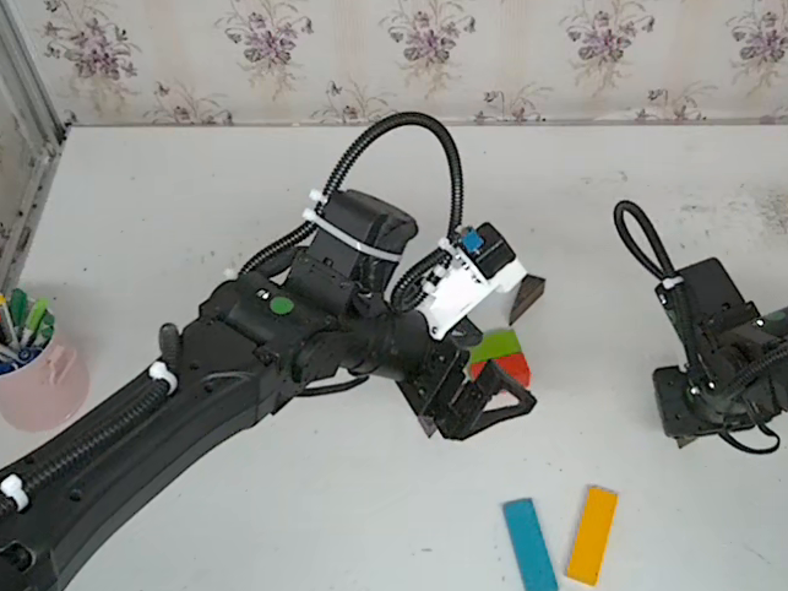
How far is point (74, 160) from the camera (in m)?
1.212
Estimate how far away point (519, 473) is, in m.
0.918
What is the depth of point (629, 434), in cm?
95.7
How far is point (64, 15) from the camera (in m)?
1.119
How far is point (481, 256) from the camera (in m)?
0.677
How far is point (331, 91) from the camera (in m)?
1.221
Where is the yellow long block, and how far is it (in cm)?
(596, 516), 88.6 cm
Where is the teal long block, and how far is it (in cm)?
(521, 520), 87.2 cm
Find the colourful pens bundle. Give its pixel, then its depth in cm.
(3, 330), 90.1 cm
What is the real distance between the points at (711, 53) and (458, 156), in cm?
63.7
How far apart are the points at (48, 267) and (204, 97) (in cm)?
30.3
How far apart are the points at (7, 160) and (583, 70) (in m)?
0.765
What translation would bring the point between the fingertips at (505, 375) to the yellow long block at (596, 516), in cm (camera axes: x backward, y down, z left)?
-12.4, 16.2, -9.7
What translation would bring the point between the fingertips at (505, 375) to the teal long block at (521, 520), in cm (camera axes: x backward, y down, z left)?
-11.0, 16.1, -2.2
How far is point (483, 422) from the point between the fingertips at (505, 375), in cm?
7.8
